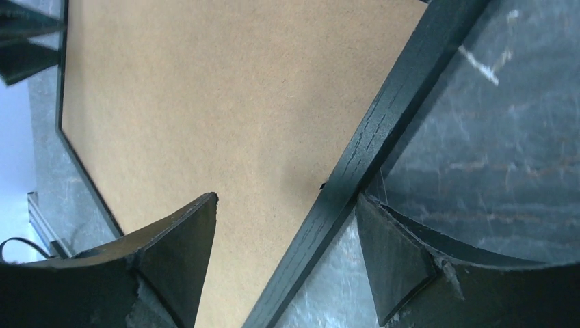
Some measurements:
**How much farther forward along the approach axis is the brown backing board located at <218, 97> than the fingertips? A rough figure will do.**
9 cm

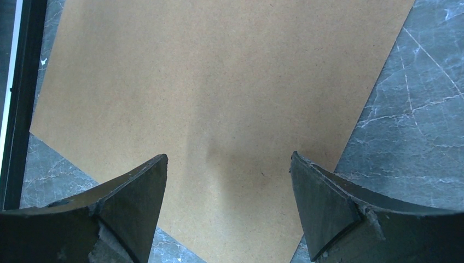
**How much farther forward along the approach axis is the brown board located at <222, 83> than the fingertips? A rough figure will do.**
6 cm

